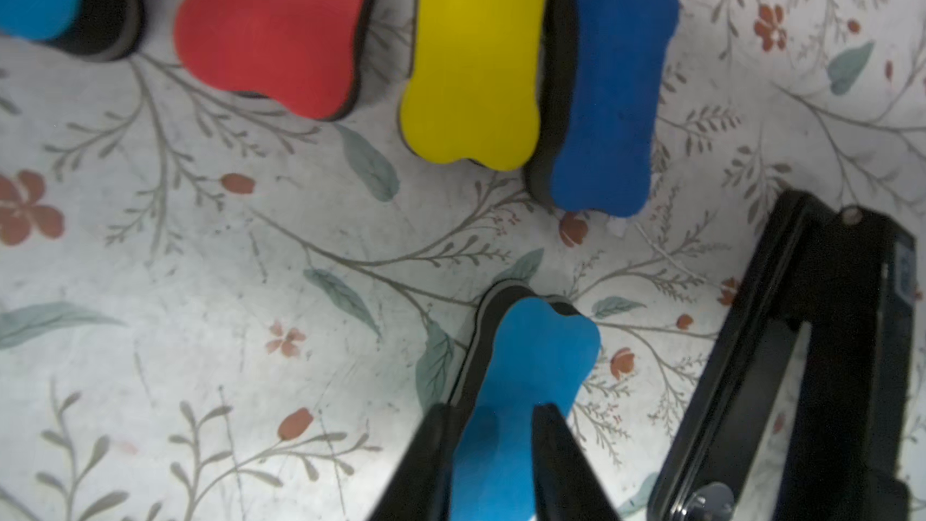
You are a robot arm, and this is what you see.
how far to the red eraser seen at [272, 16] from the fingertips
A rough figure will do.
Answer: 4 inches.
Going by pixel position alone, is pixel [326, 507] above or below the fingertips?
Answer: Below.
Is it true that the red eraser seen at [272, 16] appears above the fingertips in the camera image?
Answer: Yes.
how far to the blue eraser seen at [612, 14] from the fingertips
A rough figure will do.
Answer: 4 inches.
